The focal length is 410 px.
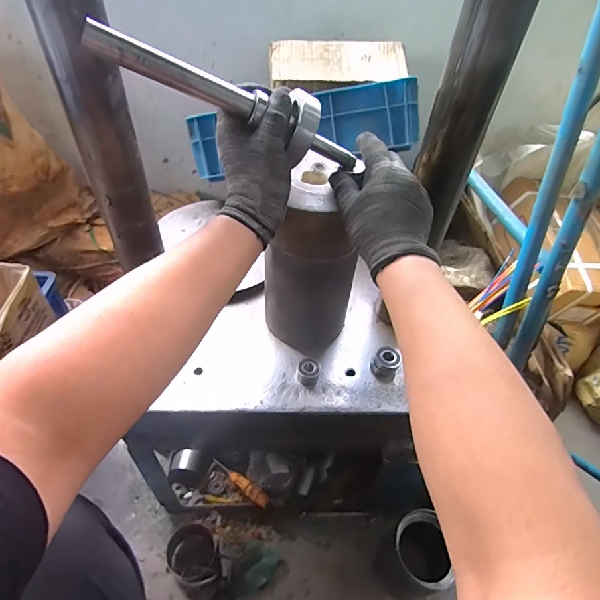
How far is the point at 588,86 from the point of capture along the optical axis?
47.9 cm

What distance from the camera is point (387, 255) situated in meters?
0.386

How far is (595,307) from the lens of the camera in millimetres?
992

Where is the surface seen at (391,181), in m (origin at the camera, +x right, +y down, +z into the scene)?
(0.092, -0.119, 0.407)

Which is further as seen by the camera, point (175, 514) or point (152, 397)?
point (175, 514)

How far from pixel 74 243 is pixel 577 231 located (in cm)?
108.8

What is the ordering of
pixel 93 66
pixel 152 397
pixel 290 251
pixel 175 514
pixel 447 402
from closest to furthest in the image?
pixel 447 402 < pixel 152 397 < pixel 93 66 < pixel 290 251 < pixel 175 514

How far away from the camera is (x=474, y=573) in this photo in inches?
9.20

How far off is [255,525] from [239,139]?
31.09 inches

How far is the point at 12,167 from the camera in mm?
926

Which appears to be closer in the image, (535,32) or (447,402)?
(447,402)

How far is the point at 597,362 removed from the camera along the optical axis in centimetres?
105.0

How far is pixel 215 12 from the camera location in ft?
2.911

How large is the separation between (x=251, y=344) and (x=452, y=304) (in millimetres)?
371

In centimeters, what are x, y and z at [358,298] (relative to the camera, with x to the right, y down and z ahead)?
(10.3, -0.3, 72.1)

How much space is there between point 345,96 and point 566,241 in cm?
45.5

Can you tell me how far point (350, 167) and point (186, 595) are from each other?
2.741 feet

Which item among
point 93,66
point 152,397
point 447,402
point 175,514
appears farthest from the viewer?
point 175,514

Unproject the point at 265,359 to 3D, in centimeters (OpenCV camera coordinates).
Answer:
(-5.2, 9.1, 62.0)

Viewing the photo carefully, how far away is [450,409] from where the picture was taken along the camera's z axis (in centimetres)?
27.1

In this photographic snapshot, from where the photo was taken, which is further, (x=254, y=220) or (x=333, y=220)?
(x=333, y=220)

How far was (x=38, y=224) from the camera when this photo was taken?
1.050 m

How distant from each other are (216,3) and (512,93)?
2.491 ft
